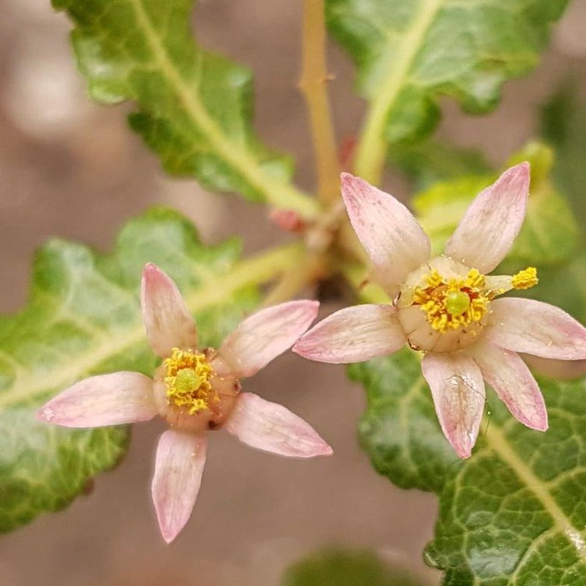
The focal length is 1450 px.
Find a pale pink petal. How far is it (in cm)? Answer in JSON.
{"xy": [102, 401], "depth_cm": 10.0}
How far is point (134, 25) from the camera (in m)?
0.117
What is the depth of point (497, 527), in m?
0.106
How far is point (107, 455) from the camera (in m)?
0.111
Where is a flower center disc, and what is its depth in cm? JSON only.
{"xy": [452, 300], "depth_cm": 9.9}
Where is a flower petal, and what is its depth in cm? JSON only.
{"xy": [537, 330], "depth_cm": 9.9}
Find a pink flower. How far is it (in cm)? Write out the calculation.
Position in the image: (452, 306)
Opposite edges: (343, 174), (547, 424)
Apparent span = sqrt((547 - 343)**2 + (424 - 174)**2) = 323 px
Real span ~ 2.2 cm
Depth = focal length * real span / apparent span = 1450 * 2.2 / 323 = 9.9 cm
